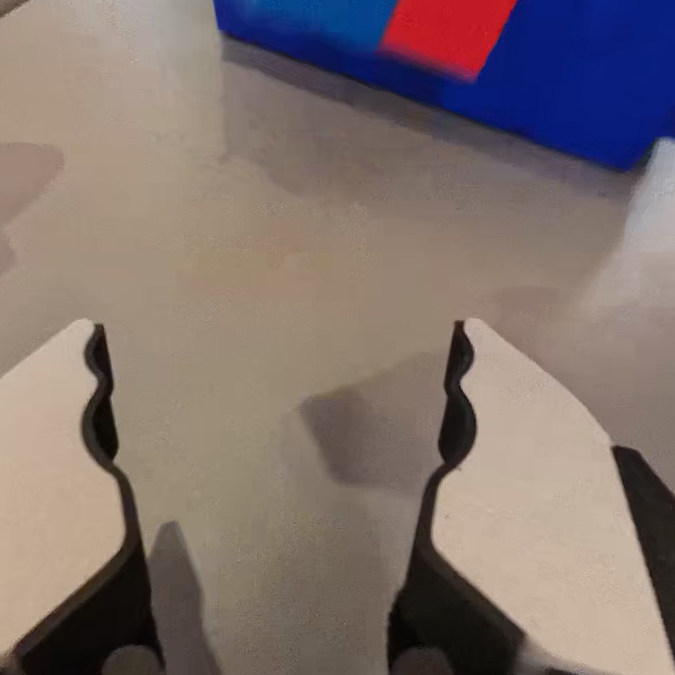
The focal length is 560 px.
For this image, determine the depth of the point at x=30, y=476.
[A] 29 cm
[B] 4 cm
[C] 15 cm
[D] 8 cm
[D] 8 cm

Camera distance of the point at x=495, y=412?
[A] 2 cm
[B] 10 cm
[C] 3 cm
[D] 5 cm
[B] 10 cm

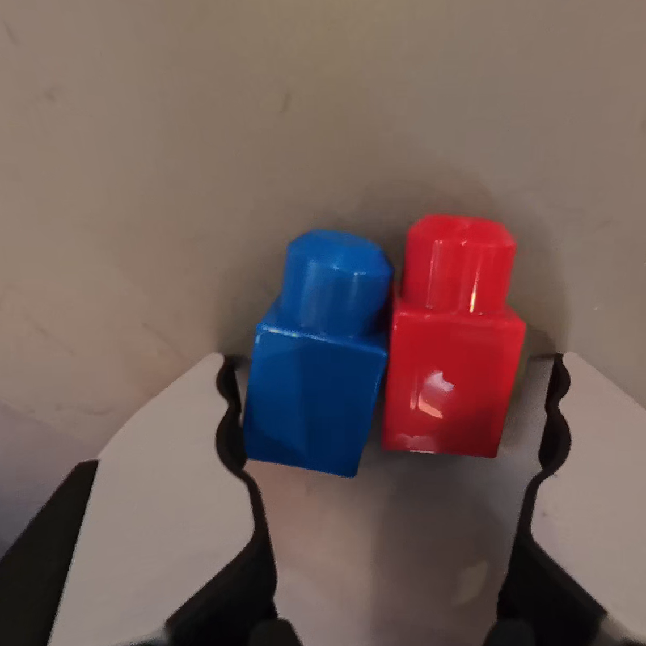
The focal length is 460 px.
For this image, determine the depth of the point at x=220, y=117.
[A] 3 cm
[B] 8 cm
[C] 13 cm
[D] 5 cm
[C] 13 cm

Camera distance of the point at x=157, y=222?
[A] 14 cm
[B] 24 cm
[A] 14 cm

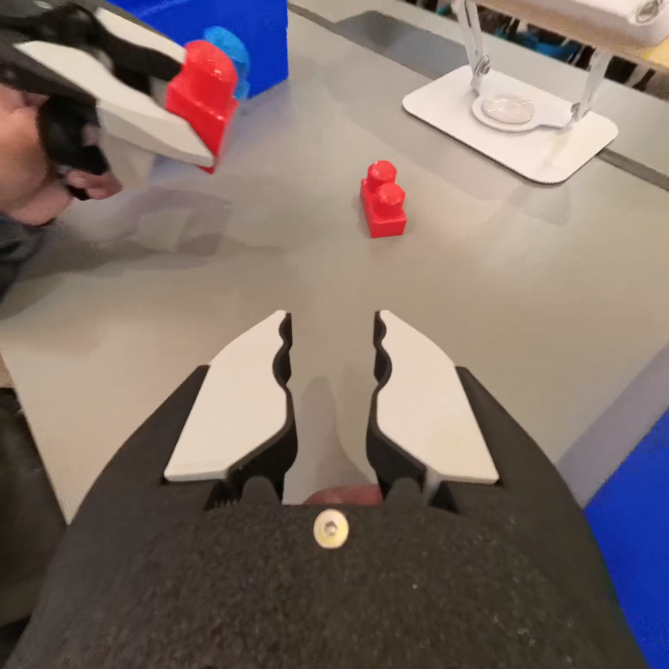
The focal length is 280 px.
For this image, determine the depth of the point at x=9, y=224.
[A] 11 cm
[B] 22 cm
[B] 22 cm

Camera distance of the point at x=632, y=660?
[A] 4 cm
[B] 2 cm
[A] 4 cm

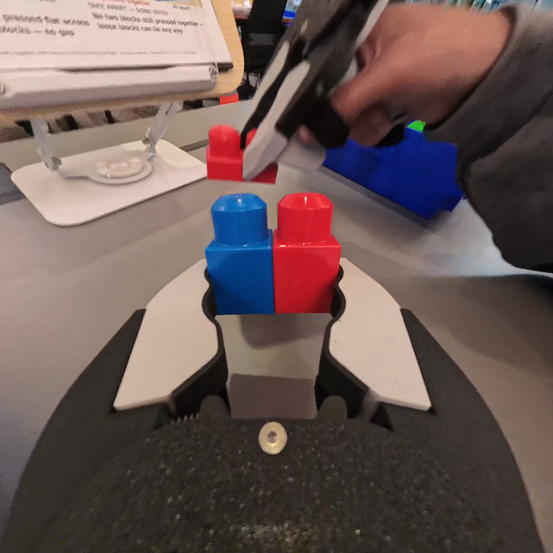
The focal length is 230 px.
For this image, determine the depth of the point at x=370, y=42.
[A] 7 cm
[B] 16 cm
[B] 16 cm

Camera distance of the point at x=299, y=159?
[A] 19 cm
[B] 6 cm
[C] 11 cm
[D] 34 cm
[A] 19 cm

